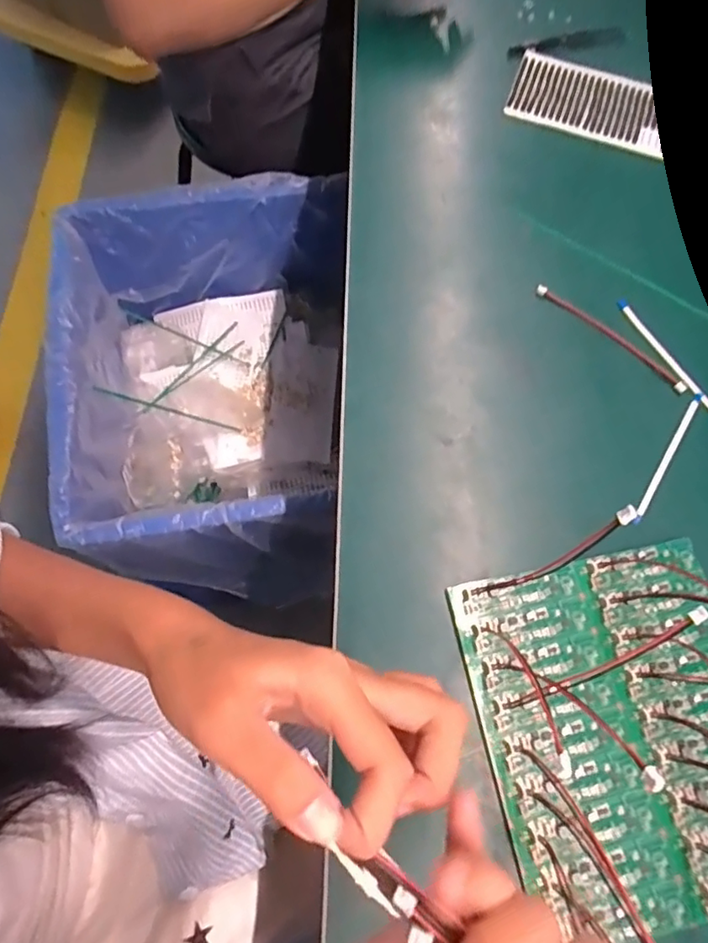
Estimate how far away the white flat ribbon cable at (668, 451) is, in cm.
39.1
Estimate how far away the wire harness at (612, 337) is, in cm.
41.8
